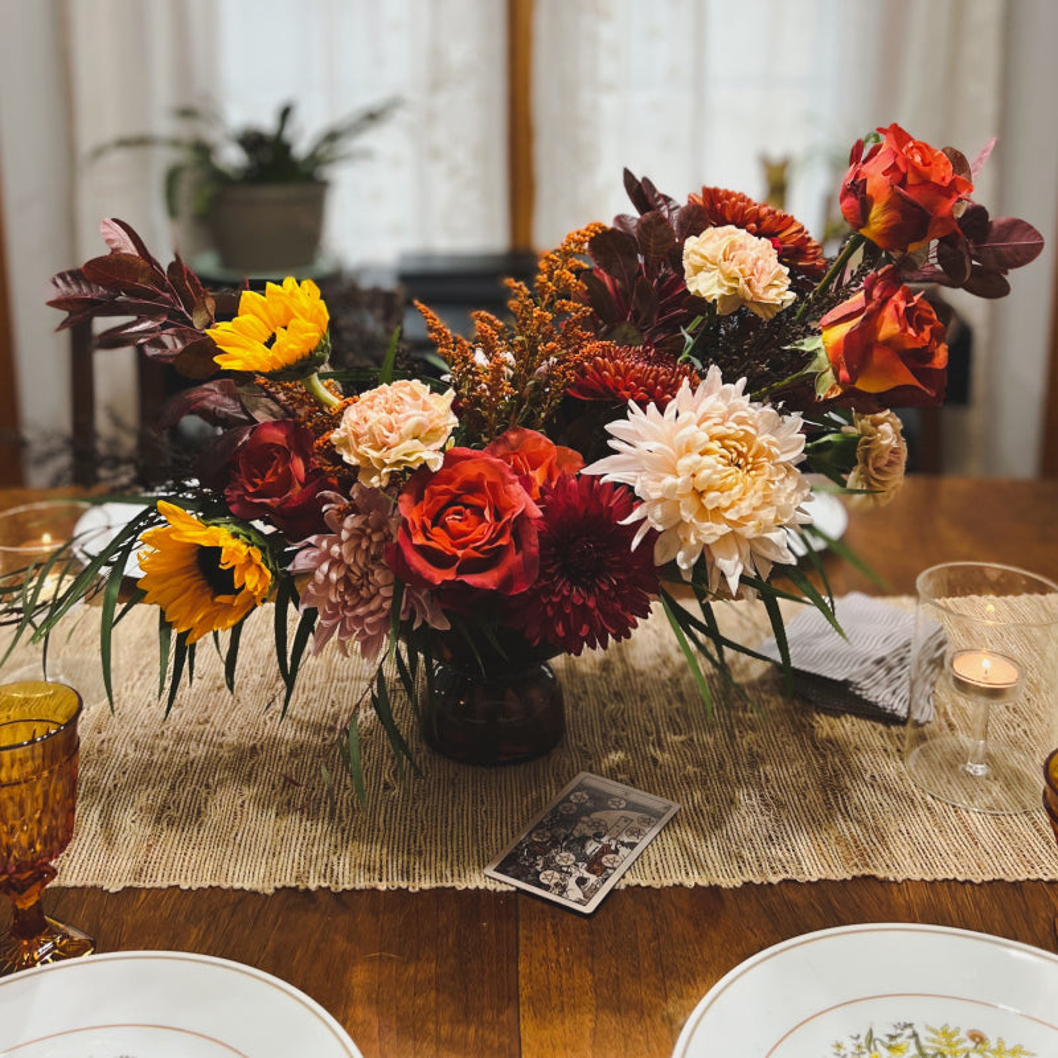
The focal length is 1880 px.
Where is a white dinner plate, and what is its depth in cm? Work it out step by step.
Location: (106, 532)
Edge pixels: (85, 512), (142, 570)
Size in pixels = sqrt((142 - 85)^2 + (570 - 512)^2) = 81 px
True size ≈ 6.2 cm
Depth = focal length * true size / size in pixels = 1880 * 6.2 / 81 = 143.9 cm
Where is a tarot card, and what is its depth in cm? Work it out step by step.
Location: (583, 841)
Edge pixels: (508, 884), (661, 798)
Size in pixels = sqrt((661 - 508)^2 + (884 - 798)^2) = 176 px
True size ≈ 10.6 cm
Depth = focal length * true size / size in pixels = 1880 * 10.6 / 176 = 113.2 cm
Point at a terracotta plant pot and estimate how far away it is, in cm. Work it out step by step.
Location: (267, 226)
Edge pixels: (213, 234), (322, 217)
Size in pixels = sqrt((322 - 213)^2 + (234 - 217)^2) = 110 px
True size ≈ 14.4 cm
Depth = focal length * true size / size in pixels = 1880 * 14.4 / 110 = 246.1 cm
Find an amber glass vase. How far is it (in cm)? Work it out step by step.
Location: (493, 712)
Edge pixels: (421, 714), (564, 709)
Size in pixels = sqrt((564 - 421)^2 + (714 - 709)^2) = 143 px
True size ≈ 9.1 cm
Depth = focal length * true size / size in pixels = 1880 * 9.1 / 143 = 119.6 cm
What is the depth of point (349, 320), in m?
1.71
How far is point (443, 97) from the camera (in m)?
2.73
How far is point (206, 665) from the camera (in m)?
1.35
